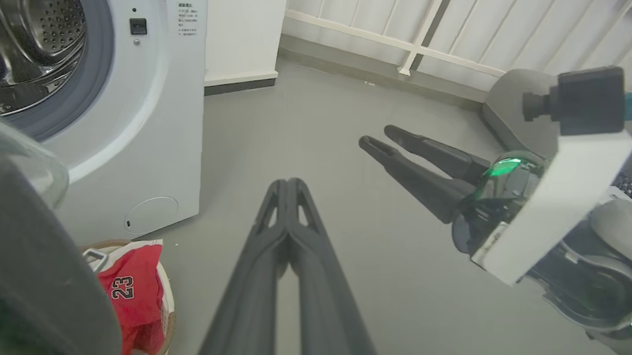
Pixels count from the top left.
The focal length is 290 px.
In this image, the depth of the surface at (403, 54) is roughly 176.0 cm.
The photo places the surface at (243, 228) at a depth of 75.8 cm.
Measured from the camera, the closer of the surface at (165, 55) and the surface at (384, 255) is the surface at (165, 55).
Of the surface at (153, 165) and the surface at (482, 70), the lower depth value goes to the surface at (153, 165).
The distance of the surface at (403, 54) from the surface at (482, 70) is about 45.5 cm.
